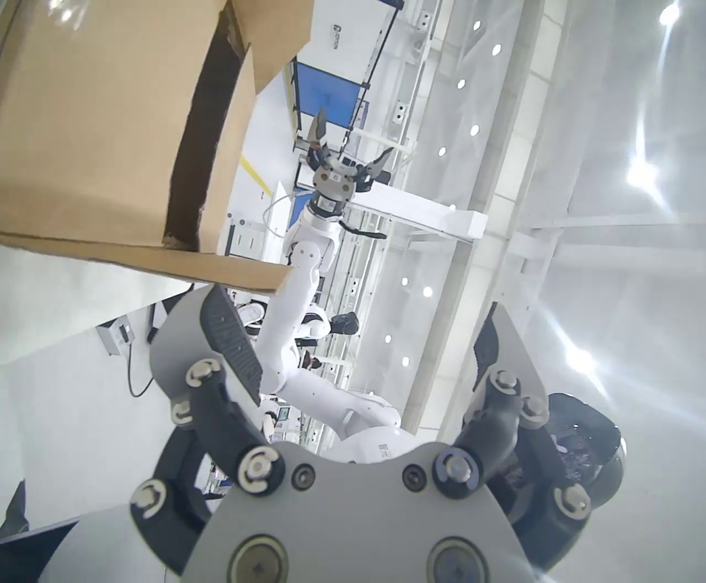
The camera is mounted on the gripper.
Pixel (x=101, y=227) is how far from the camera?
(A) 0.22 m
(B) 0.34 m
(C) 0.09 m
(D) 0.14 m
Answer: (D) 0.14 m
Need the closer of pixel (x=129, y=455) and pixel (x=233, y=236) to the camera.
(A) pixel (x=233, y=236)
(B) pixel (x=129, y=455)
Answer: (B) pixel (x=129, y=455)
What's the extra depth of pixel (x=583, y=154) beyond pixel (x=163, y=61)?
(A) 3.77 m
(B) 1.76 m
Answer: (A) 3.77 m
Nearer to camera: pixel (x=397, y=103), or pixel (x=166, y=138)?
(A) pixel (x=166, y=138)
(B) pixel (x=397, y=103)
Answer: (A) pixel (x=166, y=138)
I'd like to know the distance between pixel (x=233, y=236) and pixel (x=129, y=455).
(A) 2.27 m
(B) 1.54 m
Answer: (A) 2.27 m
